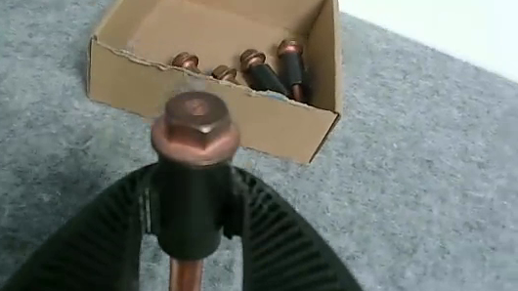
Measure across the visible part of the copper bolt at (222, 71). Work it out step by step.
Actual span ~ 1.7 cm
Edge pixels: (213, 70), (236, 75)
Span in pixels = sqrt((236 - 213)**2 + (75 - 70)**2) = 24 px
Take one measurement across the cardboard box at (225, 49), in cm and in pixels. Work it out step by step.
Actual span ~ 15.1 cm
Edge pixels: (106, 13), (340, 85)
Span in pixels = sqrt((340 - 106)**2 + (85 - 13)**2) = 245 px
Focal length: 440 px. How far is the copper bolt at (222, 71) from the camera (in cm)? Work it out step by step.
Distance from the camera = focal length * actual span / span in pixels = 440 * 1.7 / 24 = 31.2 cm
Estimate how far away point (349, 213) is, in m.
0.267
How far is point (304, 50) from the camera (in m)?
0.379
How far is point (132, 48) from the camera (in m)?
0.328
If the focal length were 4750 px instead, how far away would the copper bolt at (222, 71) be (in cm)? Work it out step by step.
Distance from the camera = focal length * actual span / span in pixels = 4750 * 1.7 / 24 = 336.5 cm
